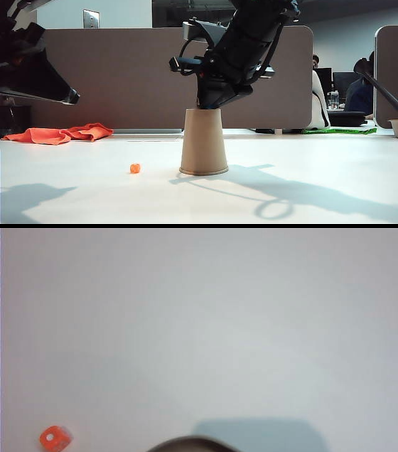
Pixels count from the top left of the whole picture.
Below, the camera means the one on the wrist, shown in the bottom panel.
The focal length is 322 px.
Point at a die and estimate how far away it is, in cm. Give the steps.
Location: (55, 440)
Endpoints: (45, 430), (64, 449)
Apparent size = √((64 - 45)² + (449 - 430)²) = 27 px
True size ≈ 1.6 cm
Distance = focal length · true size / apparent size = 322 · 1.6 / 27 = 19.1 cm
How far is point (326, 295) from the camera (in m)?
0.24
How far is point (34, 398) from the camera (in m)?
0.21
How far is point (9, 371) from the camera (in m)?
0.22
